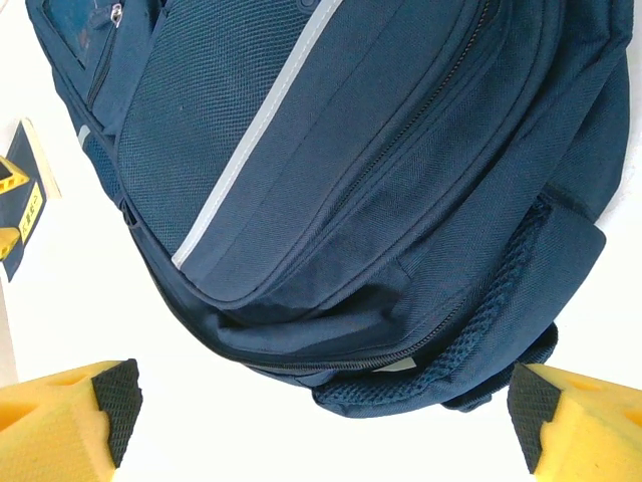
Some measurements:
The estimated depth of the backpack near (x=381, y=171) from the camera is 168 millimeters.
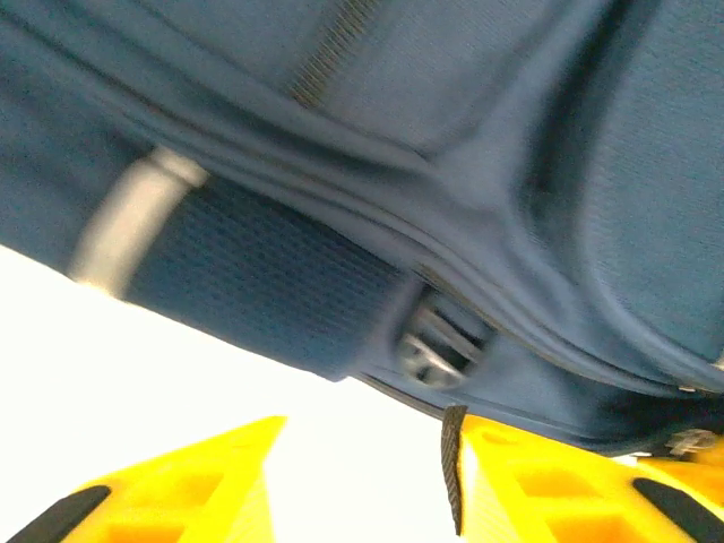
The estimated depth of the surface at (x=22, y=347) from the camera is 133 millimeters.
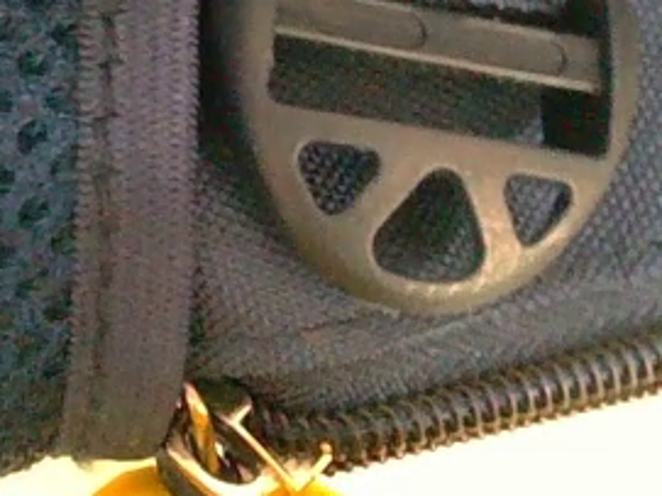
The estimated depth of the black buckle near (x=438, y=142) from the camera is 88 millimeters.
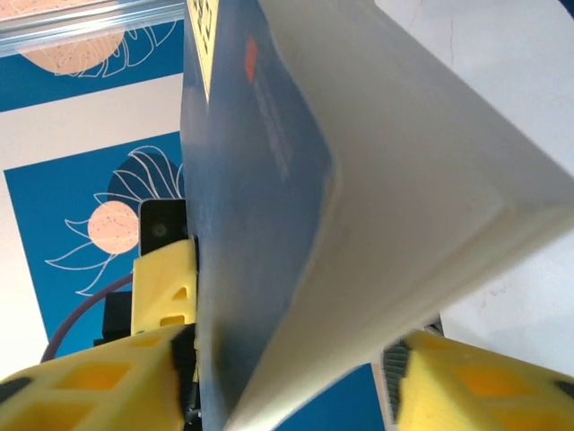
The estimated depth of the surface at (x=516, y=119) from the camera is 340 millimeters.
